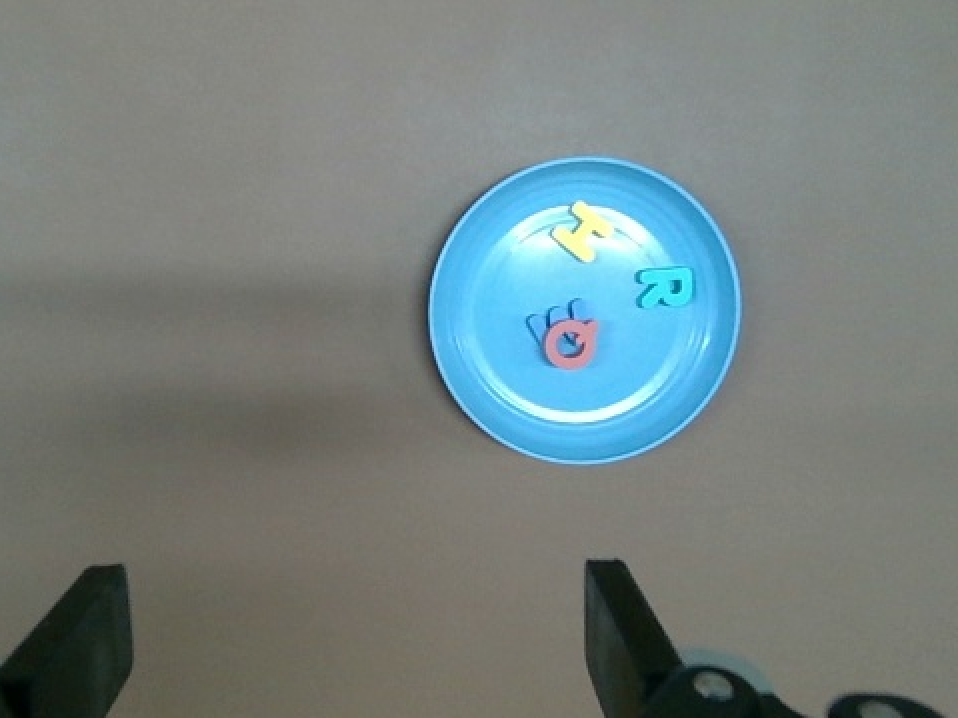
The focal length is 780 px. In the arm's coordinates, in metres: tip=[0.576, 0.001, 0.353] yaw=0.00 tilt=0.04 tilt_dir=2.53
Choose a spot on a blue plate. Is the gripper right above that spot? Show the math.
Blue plate: at (587, 297)
Where the gripper would land: (408, 332)
Offset right in the image ≈ 0.118 m
Offset up in the image ≈ 0.023 m
Image right, in the arm's axes = (cos(yaw), sin(yaw)) = (cos(0.00), sin(0.00)) = (1.000, 0.000)
Image up, in the arm's axes = (-sin(yaw), cos(yaw)) = (0.000, 1.000)
Move = offset right × image right + offset up × image up = 0.118 × (1.000, 0.000) + 0.023 × (0.000, 1.000) = (0.118, 0.023) m
New position = tip + move = (0.576, 0.001) + (0.118, 0.023) = (0.694, 0.024) m
Distance to move = √(0.118² + 0.023²) = 0.120 m
Lined up (within 0.02 m)? 0.120 ≥ 0.02, so no
